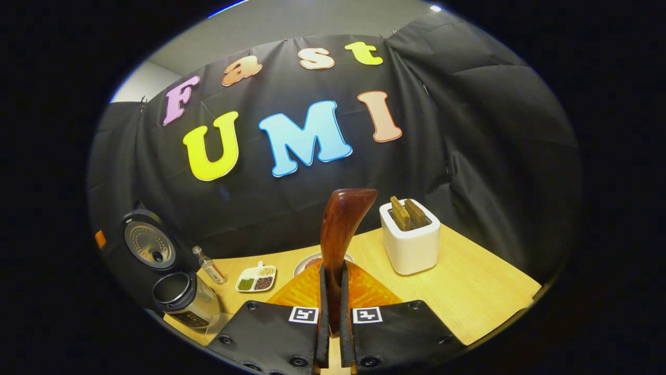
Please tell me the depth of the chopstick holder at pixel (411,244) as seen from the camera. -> I'd estimate 0.315 m.
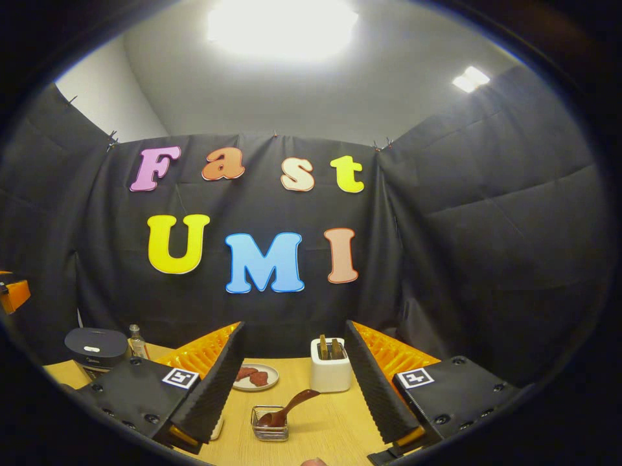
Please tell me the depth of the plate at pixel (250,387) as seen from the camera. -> I'd estimate 0.475 m.
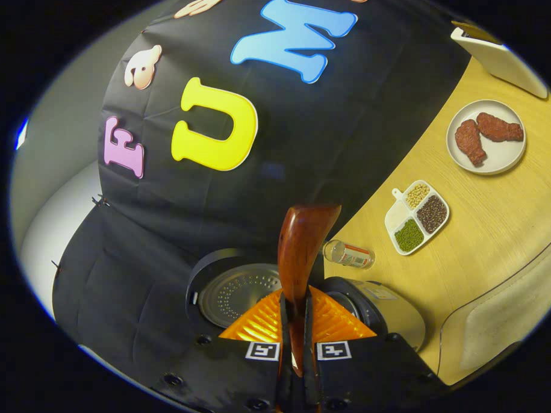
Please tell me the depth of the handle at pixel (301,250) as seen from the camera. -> I'd estimate 0.102 m.
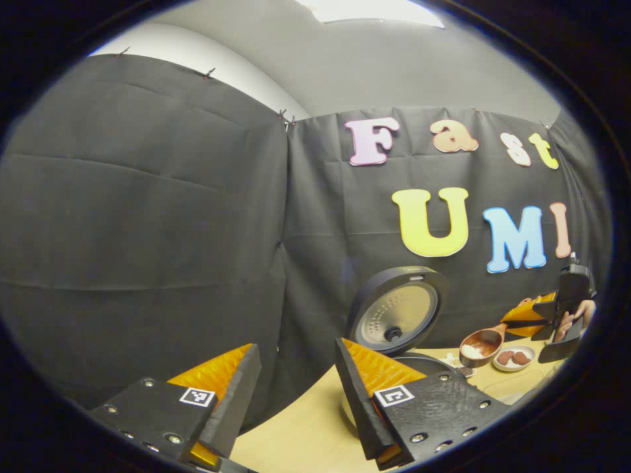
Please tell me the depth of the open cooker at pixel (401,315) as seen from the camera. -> I'd estimate 0.406 m.
